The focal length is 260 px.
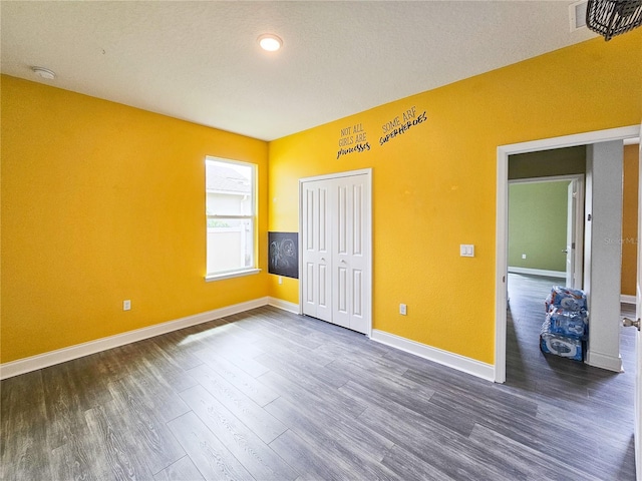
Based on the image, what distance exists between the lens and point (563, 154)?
11.5ft

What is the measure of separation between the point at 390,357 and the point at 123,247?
3381 mm

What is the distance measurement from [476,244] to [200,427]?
9.13 ft

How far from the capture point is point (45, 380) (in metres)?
2.45

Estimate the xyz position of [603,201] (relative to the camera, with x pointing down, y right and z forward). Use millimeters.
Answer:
(-384, 2806, 2613)

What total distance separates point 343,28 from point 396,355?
306 cm

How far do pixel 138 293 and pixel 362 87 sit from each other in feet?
11.7

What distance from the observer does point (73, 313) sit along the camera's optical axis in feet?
9.36

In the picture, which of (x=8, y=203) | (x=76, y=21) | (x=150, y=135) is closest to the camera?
(x=76, y=21)

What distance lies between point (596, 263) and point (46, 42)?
17.1ft

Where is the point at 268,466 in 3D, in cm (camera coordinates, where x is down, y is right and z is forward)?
(136, -32, 158)

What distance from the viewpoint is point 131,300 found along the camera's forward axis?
325 cm

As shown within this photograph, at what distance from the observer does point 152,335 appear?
339 cm

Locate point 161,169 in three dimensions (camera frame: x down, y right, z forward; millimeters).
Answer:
(-925, -2093, 3441)

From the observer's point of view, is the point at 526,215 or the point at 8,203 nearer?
the point at 8,203

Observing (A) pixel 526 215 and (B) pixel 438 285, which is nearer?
(B) pixel 438 285

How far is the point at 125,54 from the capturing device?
2.17 meters

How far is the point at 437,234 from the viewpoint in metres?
2.78

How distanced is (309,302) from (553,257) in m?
6.96

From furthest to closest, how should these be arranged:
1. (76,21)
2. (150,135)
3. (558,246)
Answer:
(558,246)
(150,135)
(76,21)

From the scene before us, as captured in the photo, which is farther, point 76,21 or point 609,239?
point 609,239

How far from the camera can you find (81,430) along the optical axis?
73.0 inches

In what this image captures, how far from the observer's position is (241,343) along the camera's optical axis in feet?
10.4
